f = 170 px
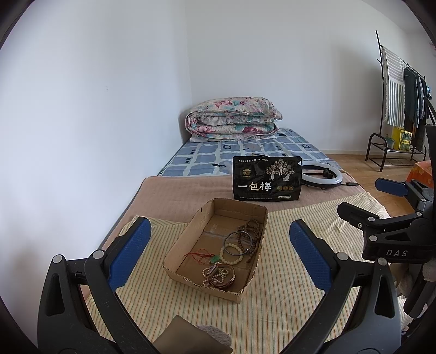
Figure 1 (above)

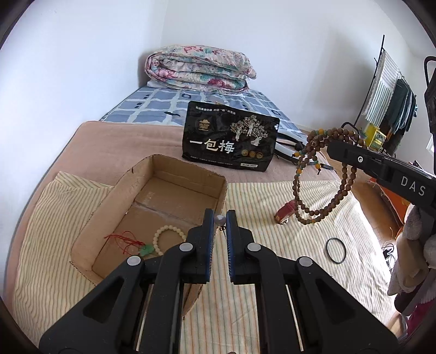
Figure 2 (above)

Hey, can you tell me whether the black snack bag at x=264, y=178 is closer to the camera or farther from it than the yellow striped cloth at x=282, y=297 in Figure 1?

farther

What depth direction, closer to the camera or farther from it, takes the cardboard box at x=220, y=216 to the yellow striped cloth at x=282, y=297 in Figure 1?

closer

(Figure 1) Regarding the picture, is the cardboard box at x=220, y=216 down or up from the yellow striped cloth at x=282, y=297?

up

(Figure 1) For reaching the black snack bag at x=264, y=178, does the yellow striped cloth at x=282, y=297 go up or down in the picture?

up

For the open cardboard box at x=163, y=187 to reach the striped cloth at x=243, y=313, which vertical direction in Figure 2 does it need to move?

down

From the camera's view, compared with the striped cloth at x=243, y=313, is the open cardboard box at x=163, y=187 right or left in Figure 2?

left

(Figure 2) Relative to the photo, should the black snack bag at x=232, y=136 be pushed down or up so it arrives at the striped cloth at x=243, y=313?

down

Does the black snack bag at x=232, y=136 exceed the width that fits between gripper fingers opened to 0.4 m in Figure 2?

No.

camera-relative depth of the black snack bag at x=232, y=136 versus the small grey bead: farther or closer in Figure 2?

farther

